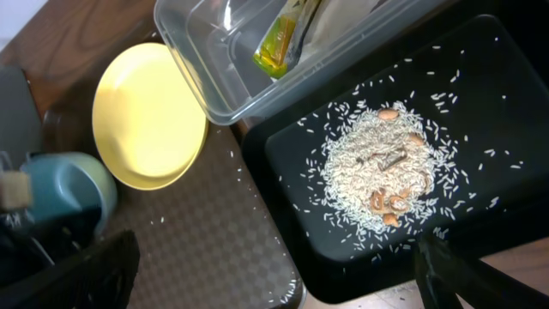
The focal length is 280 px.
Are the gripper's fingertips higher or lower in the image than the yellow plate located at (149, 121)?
The gripper's fingertips are lower in the image.

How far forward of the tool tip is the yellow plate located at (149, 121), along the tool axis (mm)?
It's 283mm.

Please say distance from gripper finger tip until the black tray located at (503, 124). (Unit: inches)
9.9in away.

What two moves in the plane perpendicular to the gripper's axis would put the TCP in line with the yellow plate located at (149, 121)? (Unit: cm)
You'd move 16.6cm to the left and 4.4cm down.

